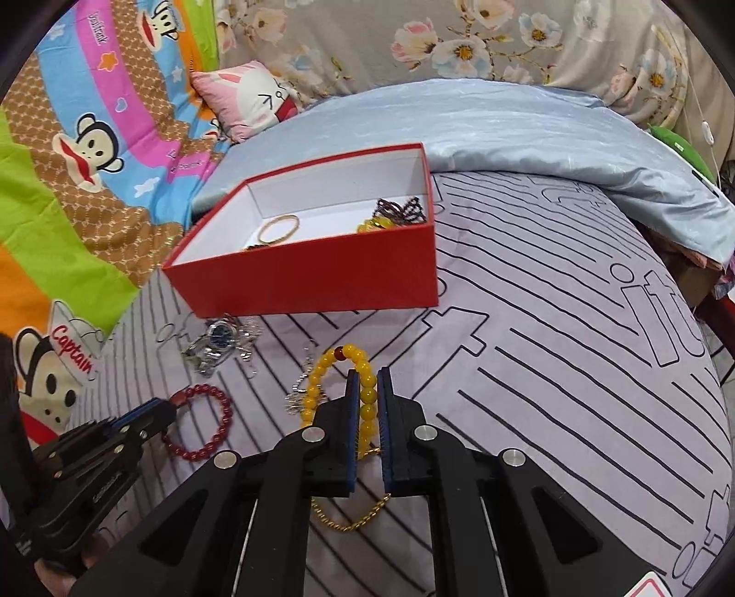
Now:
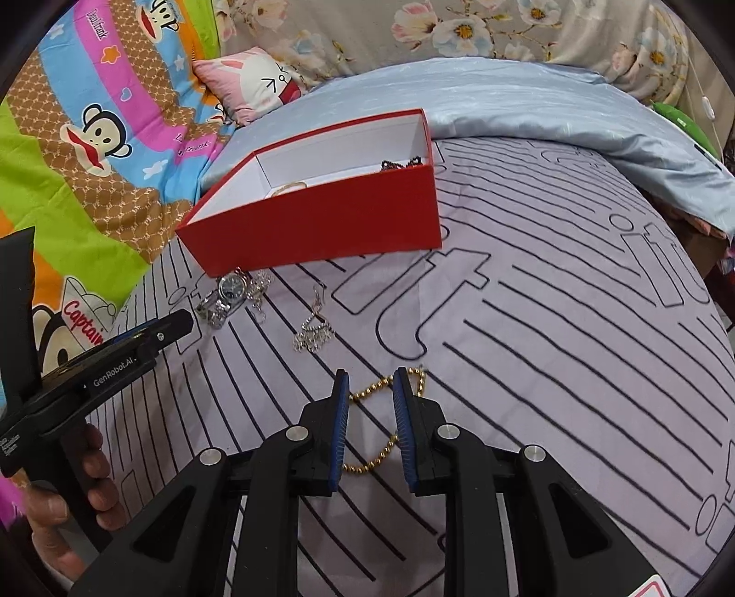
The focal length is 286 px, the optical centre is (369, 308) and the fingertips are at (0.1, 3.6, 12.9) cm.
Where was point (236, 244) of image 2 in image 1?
[225, 288]
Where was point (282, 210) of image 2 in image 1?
[272, 260]
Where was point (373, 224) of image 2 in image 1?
[368, 281]
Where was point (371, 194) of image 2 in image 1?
[367, 251]
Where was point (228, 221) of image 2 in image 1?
[215, 267]
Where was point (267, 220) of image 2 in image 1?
[256, 269]
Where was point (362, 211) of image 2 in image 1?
[358, 268]
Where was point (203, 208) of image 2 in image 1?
[190, 245]
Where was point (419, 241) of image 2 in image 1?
[415, 299]
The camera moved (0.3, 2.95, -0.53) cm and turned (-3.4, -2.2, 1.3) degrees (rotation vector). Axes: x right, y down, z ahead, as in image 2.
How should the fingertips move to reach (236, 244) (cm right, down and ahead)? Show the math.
Same point in image 1: (225, 288)
Lens distortion: too large to triangulate
Estimated depth ~ 21.7 cm
Right of the camera ~ -11.1 cm
Down from the camera ~ -5.4 cm
Offset = (right, down, depth) - fingertips = (-11.1, -5.4, 21.7) - (0.1, 3.6, 12.9) = (-11.2, -9.0, 8.8) cm
Between the fingers? no
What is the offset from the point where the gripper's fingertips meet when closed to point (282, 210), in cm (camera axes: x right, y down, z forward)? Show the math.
Same point in image 1: (272, 260)
Lens distortion: too large to triangulate
Estimated depth ~ 18.5 cm
Right of the camera ~ -6.1 cm
Down from the camera ~ -6.9 cm
Offset = (right, down, depth) - fingertips = (-6.1, -6.9, 18.5) - (0.1, 3.6, 12.9) = (-6.2, -10.5, 5.6) cm
Between the fingers? no
